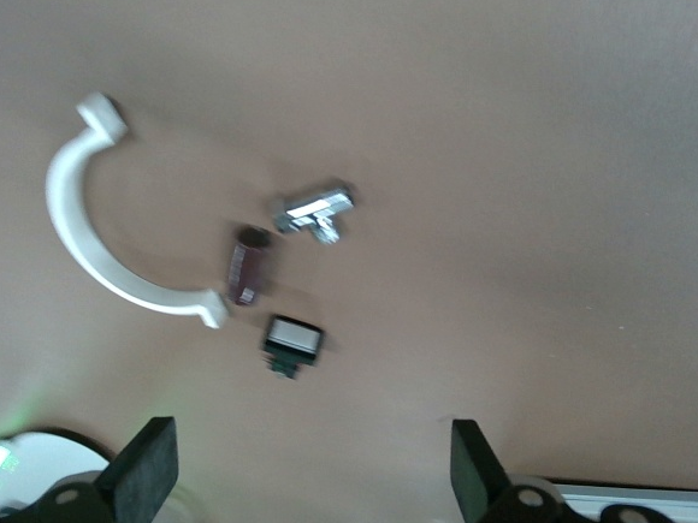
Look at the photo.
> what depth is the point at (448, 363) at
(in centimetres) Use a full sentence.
Looking through the camera, the point at (448, 363) is about 42.8 centimetres away.
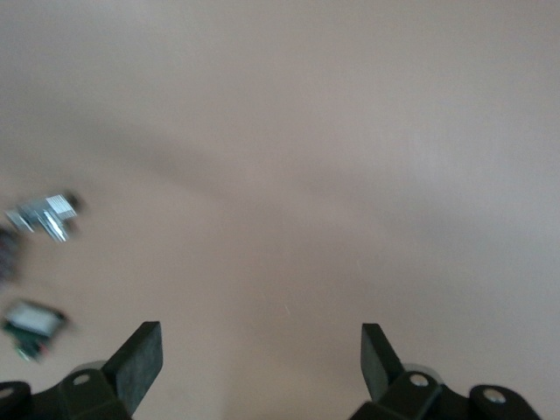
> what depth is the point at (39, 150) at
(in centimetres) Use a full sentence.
Looking through the camera, the point at (39, 150) is about 32.1 centimetres away.
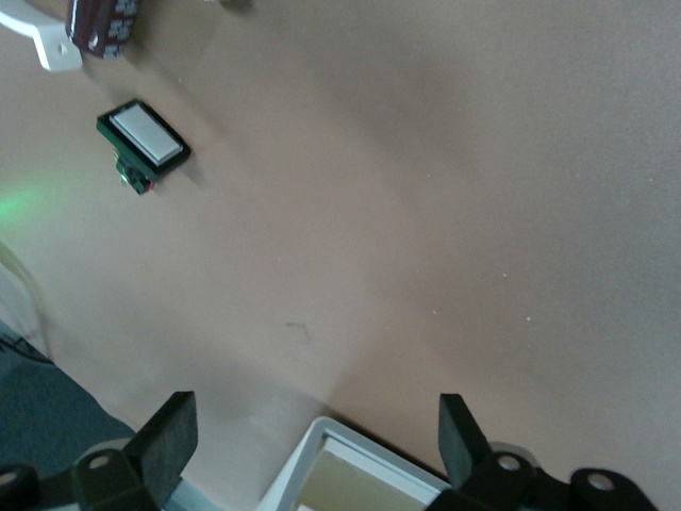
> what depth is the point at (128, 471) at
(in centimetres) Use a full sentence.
Looking through the camera, the point at (128, 471) is about 10.0 centimetres away.
